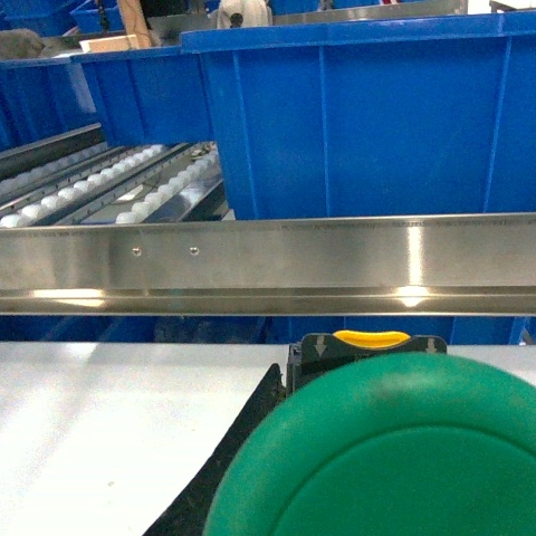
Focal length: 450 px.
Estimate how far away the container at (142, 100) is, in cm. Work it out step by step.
True size ≈ 16.7 cm
Opposite edges: (138, 50), (146, 143)
Apparent size = √((146 - 138)² + (143 - 50)²) = 93 px
Depth = focal length × true size / apparent size = 450 × 16.7 / 93 = 80.8 cm
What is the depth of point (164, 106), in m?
0.852
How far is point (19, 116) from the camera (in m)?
0.877
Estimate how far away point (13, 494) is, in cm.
39.7
